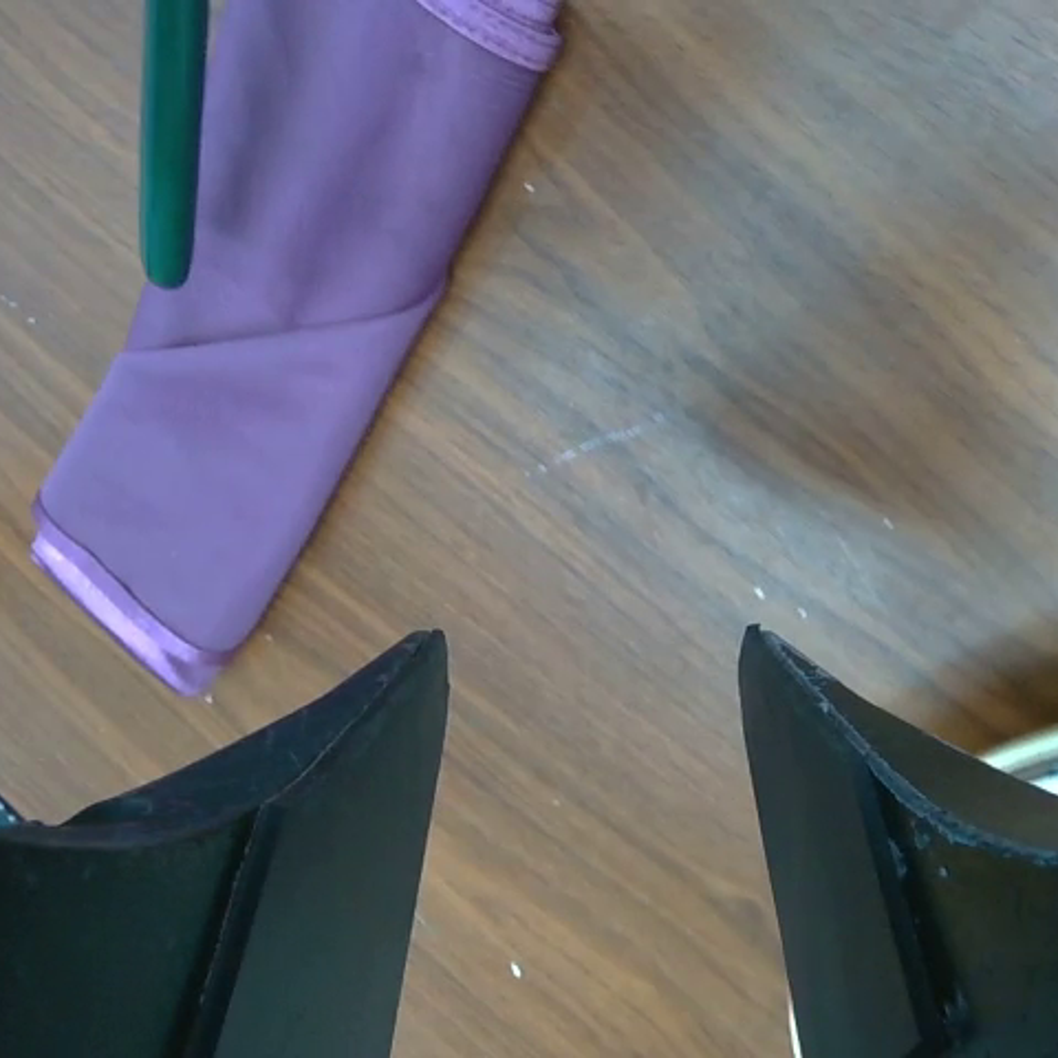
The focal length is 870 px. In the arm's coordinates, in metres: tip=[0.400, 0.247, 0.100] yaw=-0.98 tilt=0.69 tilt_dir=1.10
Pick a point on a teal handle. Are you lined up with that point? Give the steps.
Teal handle: at (168, 98)
Spot straight below the gripper: (720, 524)
Offset right in the picture ≈ -0.111 m
Offset up in the picture ≈ 0.101 m
Picture right, in the arm's axes = (cos(yaw), sin(yaw)) = (cos(-0.98), sin(-0.98)) = (0.557, -0.830)
Picture up, in the arm's axes = (-sin(yaw), cos(yaw)) = (0.830, 0.557)
Move = offset right × picture right + offset up × picture up = -0.111 × (0.557, -0.830) + 0.101 × (0.830, 0.557) = (0.022, 0.148) m
Goal = tip + move = (0.400, 0.247) + (0.022, 0.148) = (0.422, 0.395) m
Length of the move = √(0.022² + 0.148²) = 0.150 m
Lined up (within 0.02 m)? 0.150 ≥ 0.02, so no
